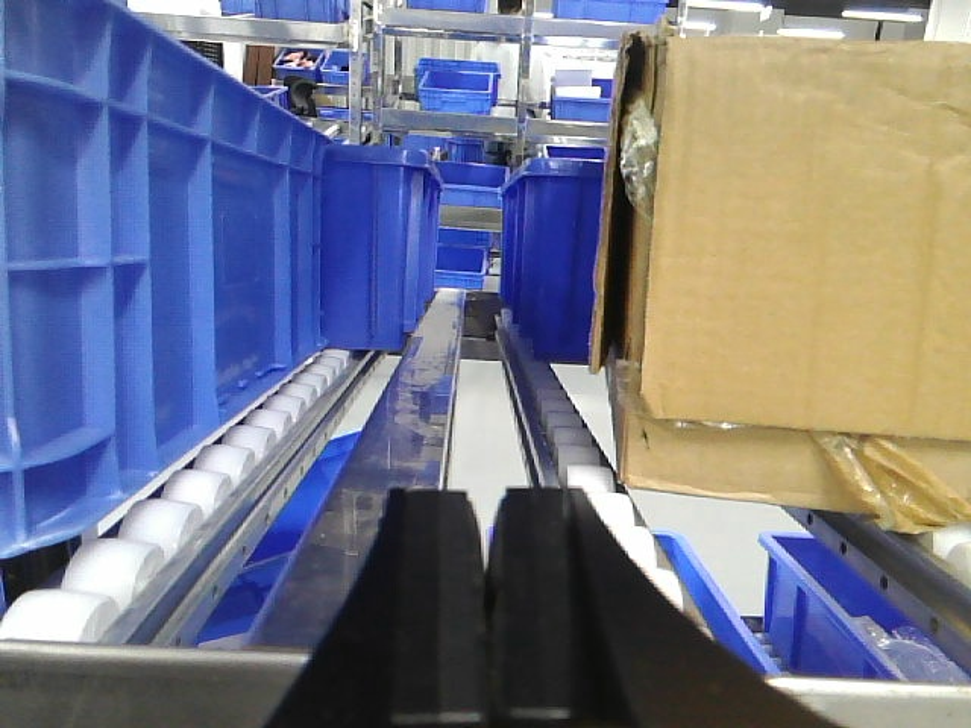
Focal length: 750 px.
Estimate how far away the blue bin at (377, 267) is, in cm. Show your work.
Actual span ≈ 16.4 cm
Edges: (374, 347), (382, 147)
Span in the image = √((382 − 374)² + (347 − 147)²) = 200 px
Depth = focal length × actual span / span in the image = 750 × 16.4 / 200 = 61.5 cm
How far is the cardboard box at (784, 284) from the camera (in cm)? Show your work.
Actual span ≈ 19.1 cm
Edges: (779, 503), (790, 40)
Span in the image = √((790 − 779)² + (503 − 40)²) = 463 px
Depth = focal length × actual span / span in the image = 750 × 19.1 / 463 = 30.9 cm
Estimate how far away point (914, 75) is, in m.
0.281
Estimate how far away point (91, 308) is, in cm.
24.6
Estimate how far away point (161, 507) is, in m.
0.284
